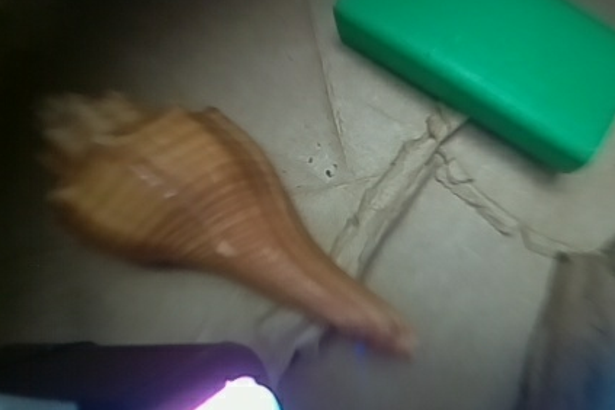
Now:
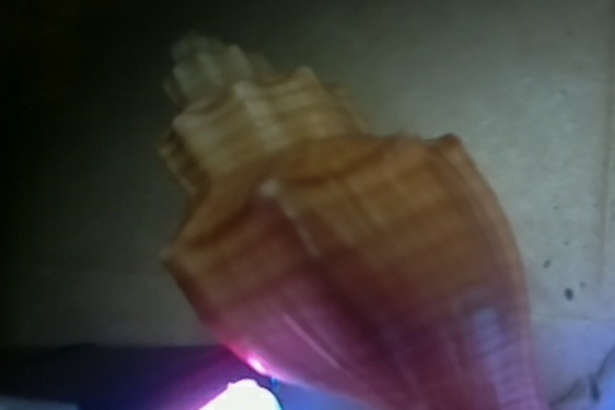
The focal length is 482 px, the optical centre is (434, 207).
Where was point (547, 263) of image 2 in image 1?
[311, 160]
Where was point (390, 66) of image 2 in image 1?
[181, 73]
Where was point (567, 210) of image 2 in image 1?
[313, 125]
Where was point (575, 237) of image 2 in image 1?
[322, 140]
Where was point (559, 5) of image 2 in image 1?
[272, 7]
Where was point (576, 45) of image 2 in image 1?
[289, 28]
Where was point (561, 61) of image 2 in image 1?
[283, 40]
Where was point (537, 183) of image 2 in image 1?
[290, 116]
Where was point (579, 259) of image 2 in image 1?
[328, 151]
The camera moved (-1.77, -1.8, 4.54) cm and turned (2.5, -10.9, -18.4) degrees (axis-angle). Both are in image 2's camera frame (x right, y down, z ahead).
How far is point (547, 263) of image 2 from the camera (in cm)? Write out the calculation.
In image 1: (311, 160)
Lens distortion: small
Corrected for the turn = (311, 160) rotated by (-2.5, 10.9, 18.4) degrees = (421, 161)
Parallax in x = 421 - 547 = -126 px
Pixels from centre = 421 - 434 = -13 px
Depth = (focal length * move right - pixels from centre * move ahead) / parallax = (482 * (-1.77) - (-13) * 4.54) / (-126) = (-853.14 - (-59.02)) / (-126) = -794.12 / (-126) = 6.3 cm
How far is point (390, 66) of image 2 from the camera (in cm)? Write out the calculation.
In image 1: (181, 73)
Lens distortion: too large to triangulate
Estimated depth: about 6.6 cm
